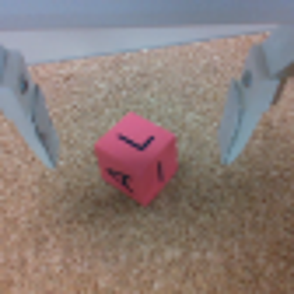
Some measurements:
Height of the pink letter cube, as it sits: 3.7 centimeters
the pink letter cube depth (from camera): 20.3 centimeters
